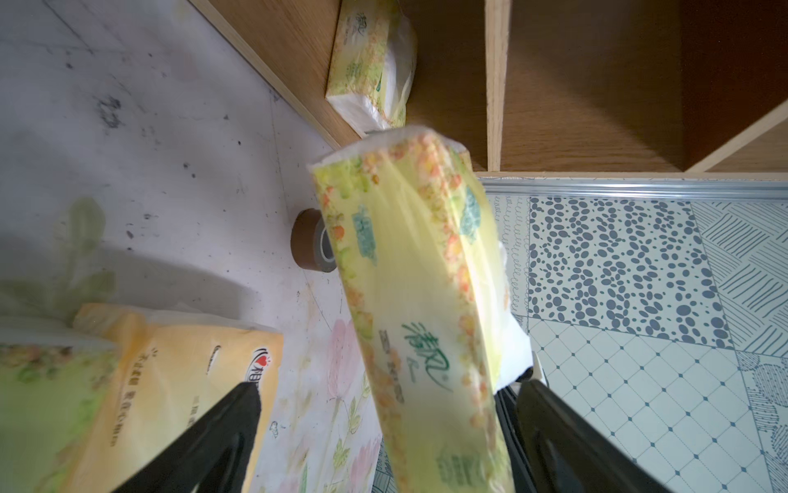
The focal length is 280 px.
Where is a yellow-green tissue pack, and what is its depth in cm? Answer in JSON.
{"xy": [373, 57], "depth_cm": 23.6}
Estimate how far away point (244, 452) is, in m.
0.086
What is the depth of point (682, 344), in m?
0.527
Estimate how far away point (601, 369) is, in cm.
54.7
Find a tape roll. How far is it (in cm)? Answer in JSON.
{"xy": [310, 243], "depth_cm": 24.7}
